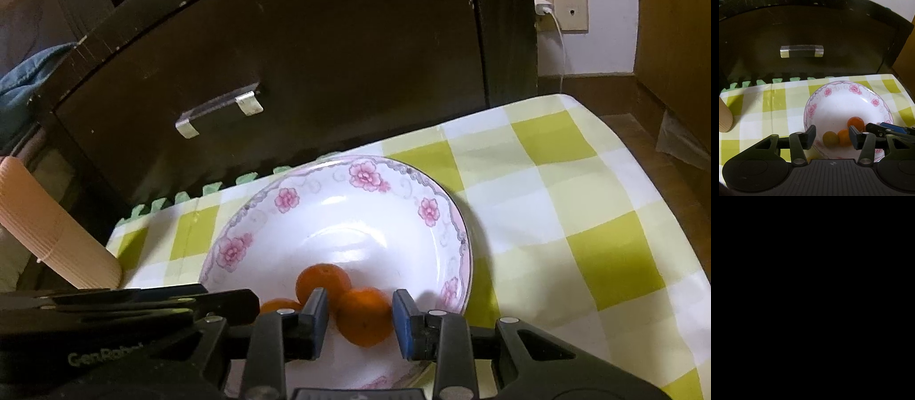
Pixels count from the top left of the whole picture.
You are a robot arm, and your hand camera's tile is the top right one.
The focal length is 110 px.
By my estimate, the white flower-rimmed bowl located at (865, 90) is 10.2 inches from the camera.
Measured in 3D, the distance from the yellow-green round fruit located at (830, 138) to the yellow checked cloth located at (758, 105) is 6.8 inches.
The span of the yellow-green round fruit located at (830, 138) from edge to edge is 1.1 inches.
